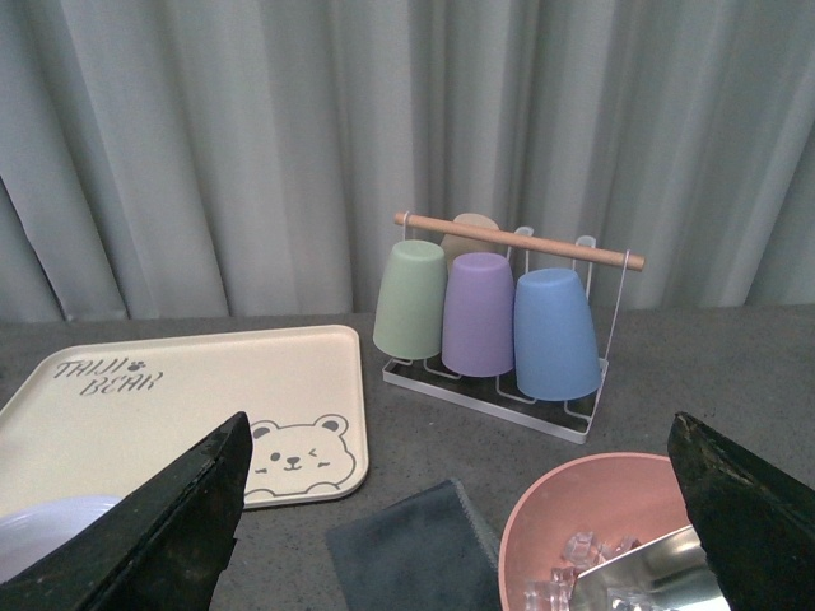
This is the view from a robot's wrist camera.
Input: left or right: which way does the plate at (51, 536) go to reach the pink bowl at (611, 536)?
Output: Right.
Input: gripper needs to close in on the pink bowl at (611, 536) — up or down in the frame?
Output: Down.
